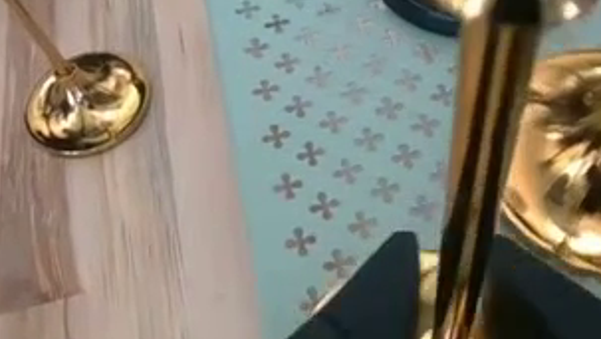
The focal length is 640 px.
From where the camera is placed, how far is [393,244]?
0.319ft

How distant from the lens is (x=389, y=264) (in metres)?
0.090

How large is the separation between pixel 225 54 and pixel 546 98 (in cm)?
9.3

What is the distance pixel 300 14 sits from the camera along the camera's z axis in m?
0.197

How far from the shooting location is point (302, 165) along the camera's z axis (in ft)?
0.559

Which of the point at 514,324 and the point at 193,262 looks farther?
the point at 193,262

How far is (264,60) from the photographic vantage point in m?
0.190

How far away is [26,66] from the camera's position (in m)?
0.392

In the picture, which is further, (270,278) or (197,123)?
(197,123)

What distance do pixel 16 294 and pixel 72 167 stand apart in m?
0.068

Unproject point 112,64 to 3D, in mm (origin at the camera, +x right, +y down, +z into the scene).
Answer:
(-101, -58, 366)

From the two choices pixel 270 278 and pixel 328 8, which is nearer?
pixel 270 278

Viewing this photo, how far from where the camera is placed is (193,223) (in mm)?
324

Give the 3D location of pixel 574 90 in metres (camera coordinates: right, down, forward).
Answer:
(0.069, -0.020, 0.155)

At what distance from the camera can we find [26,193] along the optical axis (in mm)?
347

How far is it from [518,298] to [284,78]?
12.0cm

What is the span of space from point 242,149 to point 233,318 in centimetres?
14.1

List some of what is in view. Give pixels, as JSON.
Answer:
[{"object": "gold candle stick holder", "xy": [479, 88]}]
